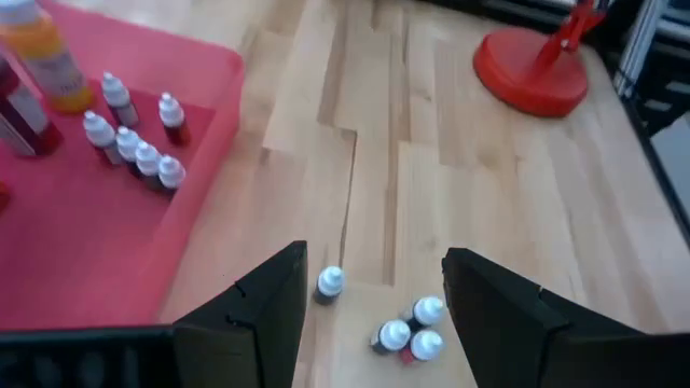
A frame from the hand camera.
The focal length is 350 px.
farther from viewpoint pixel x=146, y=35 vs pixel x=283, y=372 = pixel x=146, y=35
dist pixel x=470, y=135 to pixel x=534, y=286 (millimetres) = 336
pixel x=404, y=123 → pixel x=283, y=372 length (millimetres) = 329
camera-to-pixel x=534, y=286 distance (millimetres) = 77
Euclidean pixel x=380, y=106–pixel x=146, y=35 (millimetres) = 227
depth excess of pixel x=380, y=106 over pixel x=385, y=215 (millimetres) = 70
